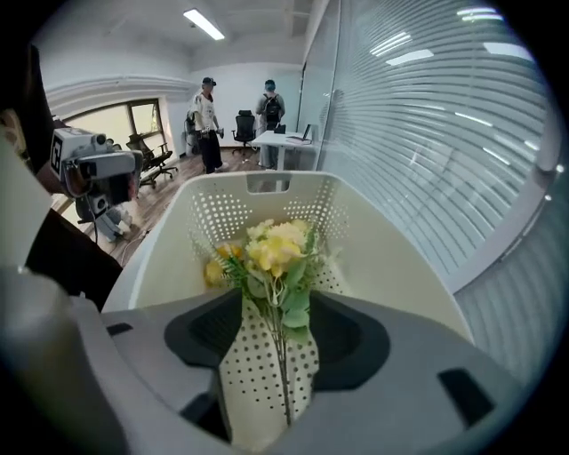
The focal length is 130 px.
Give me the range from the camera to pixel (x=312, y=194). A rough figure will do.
10 inches
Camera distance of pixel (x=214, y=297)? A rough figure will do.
3 inches
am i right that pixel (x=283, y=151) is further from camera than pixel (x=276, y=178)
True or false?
true
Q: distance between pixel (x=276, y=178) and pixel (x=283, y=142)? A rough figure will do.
50 inches
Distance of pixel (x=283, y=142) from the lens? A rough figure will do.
48 inches
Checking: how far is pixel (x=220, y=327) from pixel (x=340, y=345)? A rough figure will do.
3 inches
